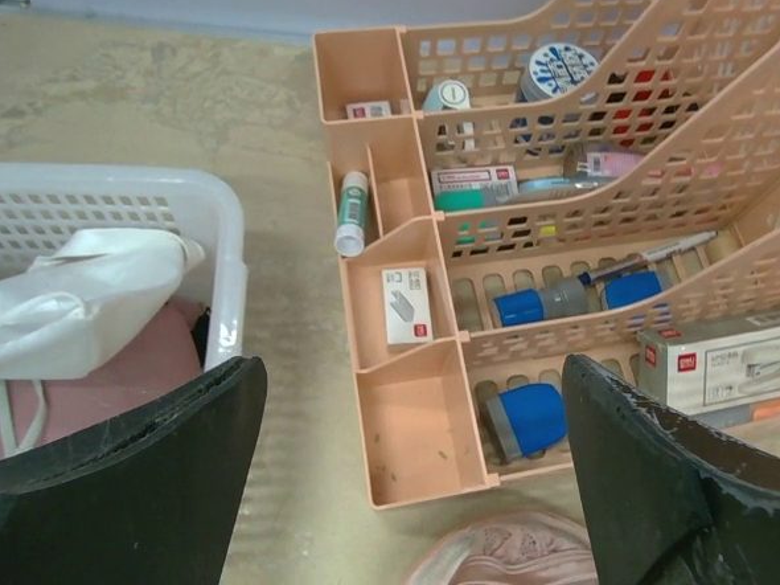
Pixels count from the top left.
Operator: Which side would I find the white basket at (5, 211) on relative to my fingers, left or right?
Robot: Should be left.
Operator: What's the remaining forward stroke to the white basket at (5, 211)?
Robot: 0.176 m along the approach axis.
